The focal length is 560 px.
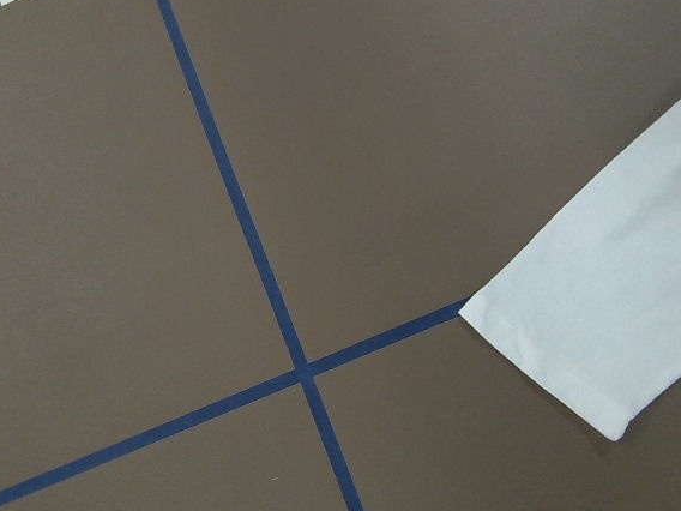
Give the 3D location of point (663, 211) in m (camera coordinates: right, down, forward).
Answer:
(0.233, -0.032, 0.403)

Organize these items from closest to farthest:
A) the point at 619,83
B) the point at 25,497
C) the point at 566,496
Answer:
the point at 566,496 → the point at 25,497 → the point at 619,83

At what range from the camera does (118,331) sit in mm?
419

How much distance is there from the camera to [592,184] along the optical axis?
0.412 metres

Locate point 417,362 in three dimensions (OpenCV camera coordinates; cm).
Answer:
(5.5, 7.6, 39.7)

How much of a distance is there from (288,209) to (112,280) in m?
0.146

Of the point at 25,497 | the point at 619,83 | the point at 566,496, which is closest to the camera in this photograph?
the point at 566,496

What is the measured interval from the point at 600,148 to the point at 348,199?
193 millimetres

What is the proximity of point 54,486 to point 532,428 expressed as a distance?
13.42 inches

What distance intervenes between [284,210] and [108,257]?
142mm

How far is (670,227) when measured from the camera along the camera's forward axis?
0.400 meters

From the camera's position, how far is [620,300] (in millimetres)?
393

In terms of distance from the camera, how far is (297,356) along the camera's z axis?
40.5 centimetres

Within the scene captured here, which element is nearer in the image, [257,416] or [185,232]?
[257,416]

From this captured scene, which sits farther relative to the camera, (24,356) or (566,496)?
(24,356)

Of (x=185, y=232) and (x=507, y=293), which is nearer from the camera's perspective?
(x=507, y=293)

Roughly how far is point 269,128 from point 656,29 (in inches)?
12.31

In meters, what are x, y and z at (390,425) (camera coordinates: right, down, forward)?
(0.035, 0.118, 0.390)

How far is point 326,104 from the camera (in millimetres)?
444

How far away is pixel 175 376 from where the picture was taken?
40.9 cm

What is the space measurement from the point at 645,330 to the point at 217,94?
368 mm

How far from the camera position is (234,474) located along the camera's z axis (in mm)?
391

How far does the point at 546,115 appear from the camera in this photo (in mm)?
428
